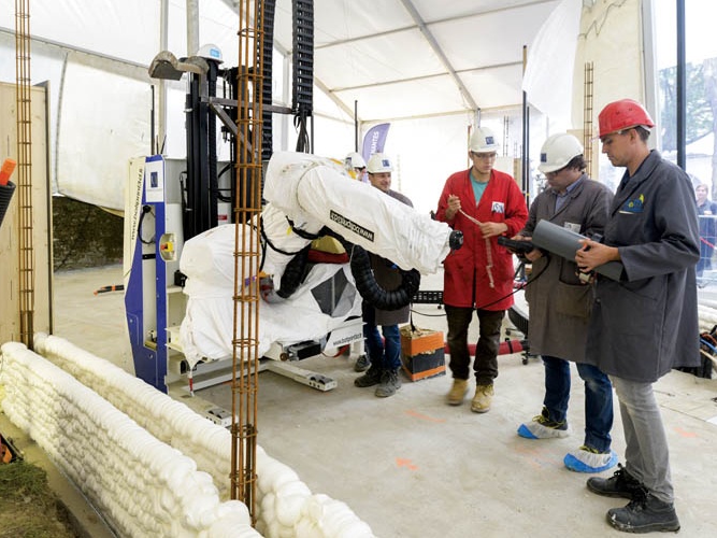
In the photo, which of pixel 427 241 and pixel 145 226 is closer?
pixel 427 241

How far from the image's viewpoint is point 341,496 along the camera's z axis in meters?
2.54

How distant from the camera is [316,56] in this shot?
11.6m

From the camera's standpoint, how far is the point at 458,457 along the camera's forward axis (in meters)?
2.88

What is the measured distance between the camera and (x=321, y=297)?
11.2 feet

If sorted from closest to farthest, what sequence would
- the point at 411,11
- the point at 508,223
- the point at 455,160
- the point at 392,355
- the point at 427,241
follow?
1. the point at 427,241
2. the point at 508,223
3. the point at 392,355
4. the point at 411,11
5. the point at 455,160

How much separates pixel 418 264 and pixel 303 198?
2.05 feet

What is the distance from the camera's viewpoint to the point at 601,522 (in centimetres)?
232

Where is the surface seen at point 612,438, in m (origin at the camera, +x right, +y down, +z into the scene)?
(1.35, 0.90, 3.13)

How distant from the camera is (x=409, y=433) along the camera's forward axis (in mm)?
3188

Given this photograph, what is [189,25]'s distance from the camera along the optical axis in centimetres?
837

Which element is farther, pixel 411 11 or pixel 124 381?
pixel 411 11

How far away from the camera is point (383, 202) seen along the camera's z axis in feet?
8.18

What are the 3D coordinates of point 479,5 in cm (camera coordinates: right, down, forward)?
(192, -416, 924)

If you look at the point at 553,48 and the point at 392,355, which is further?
the point at 553,48

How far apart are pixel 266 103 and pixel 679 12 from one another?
10.2 feet

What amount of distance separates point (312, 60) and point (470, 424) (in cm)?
260

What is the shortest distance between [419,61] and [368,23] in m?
1.39

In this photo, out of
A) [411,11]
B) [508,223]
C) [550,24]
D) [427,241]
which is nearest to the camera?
[427,241]

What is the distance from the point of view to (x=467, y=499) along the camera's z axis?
8.18ft

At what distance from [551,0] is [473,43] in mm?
1714

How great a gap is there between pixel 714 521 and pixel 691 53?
3996 mm

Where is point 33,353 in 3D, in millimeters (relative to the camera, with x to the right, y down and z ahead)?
(-1915, 498, 3367)
